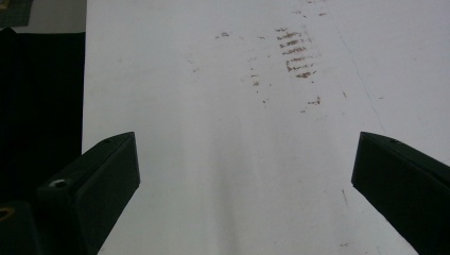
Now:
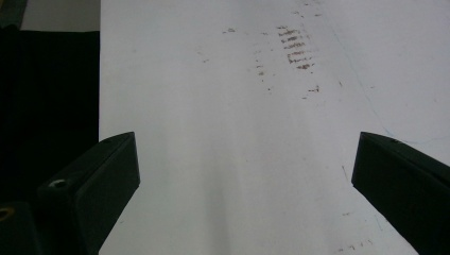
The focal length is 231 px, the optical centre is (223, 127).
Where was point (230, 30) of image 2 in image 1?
[224, 34]
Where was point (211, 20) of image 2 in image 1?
[203, 23]
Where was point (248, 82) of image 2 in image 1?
[242, 94]
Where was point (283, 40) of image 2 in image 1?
[282, 45]
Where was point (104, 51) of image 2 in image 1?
[89, 61]
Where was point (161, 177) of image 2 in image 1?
[145, 201]
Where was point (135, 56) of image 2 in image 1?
[121, 66]
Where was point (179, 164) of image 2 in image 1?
[164, 186]
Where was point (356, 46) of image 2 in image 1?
[364, 49]
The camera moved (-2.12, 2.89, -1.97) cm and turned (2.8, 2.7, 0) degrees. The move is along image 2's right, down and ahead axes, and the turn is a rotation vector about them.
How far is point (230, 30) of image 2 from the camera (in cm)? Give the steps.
Same point in image 1: (224, 34)
Lens distortion: small
Without the rotation = (224, 34) rotated by (-2.8, -2.7, 0) degrees = (213, 47)
Shift in x = 213 − 230 = -17 px
Pixels from centre = 213 − 223 = -10 px
Depth = (focal length × move right − pixels from centre × move ahead) / shift = (231 × (-2.12) − (-10) × (-1.97)) / (-17) = (-489.72 − 19.7) / (-17) = -509.42 / (-17) = 30.0 cm
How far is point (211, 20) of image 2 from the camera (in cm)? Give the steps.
Same point in image 1: (203, 23)
Lens distortion: small
Without the rotation = (203, 23) rotated by (-2.8, -2.7, 0) degrees = (193, 36)
Shift in x = 193 − 211 = -18 px
Pixels from centre = 193 − 223 = -30 px
Depth = (focal length × move right − pixels from centre × move ahead) / shift = (231 × (-2.12) − (-30) × (-1.97)) / (-18) = (-489.72 − 59.1) / (-18) = -548.82 / (-18) = 30.5 cm
